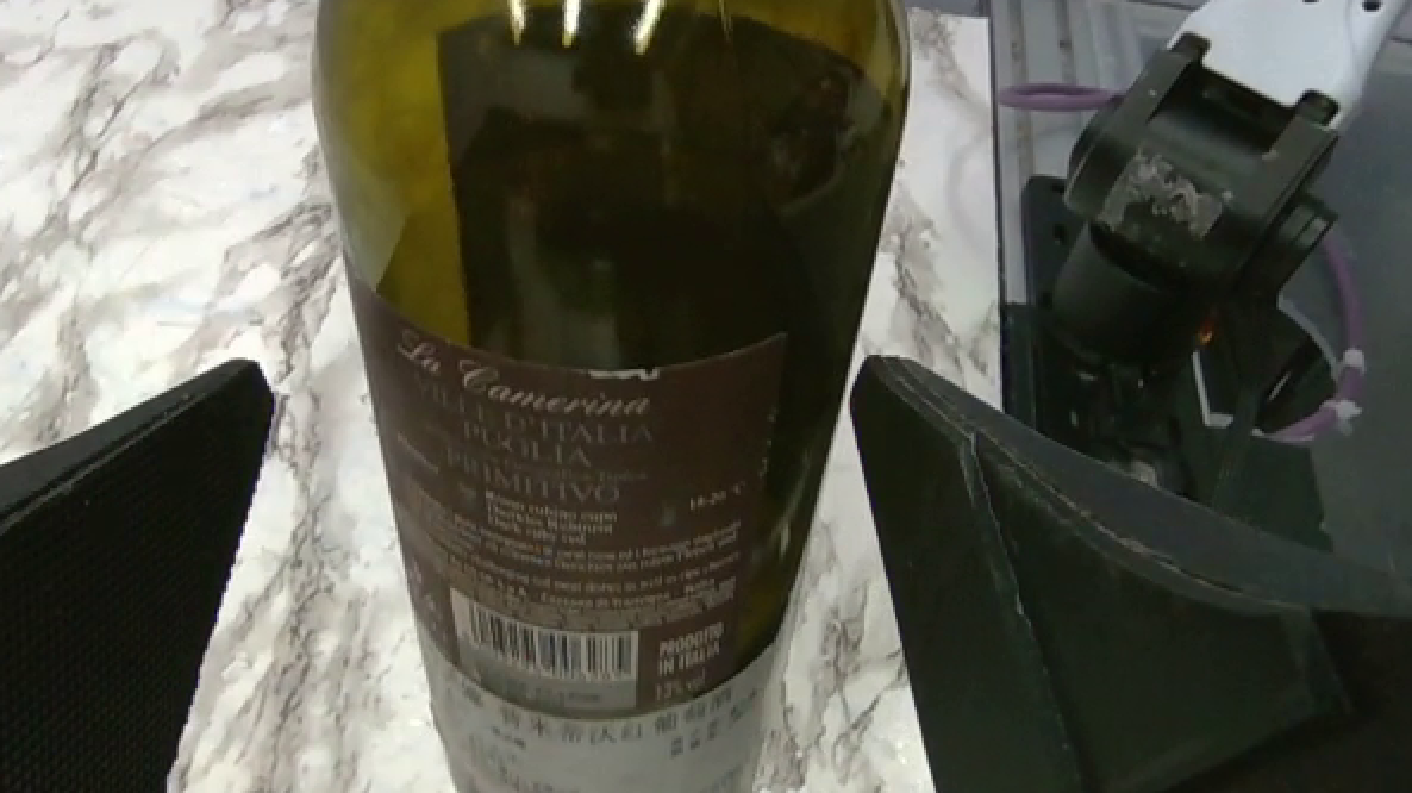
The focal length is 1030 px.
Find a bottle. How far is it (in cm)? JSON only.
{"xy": [610, 60], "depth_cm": 9.8}
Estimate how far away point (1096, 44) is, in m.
0.645
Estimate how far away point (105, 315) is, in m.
0.475
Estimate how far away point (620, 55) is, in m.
0.098
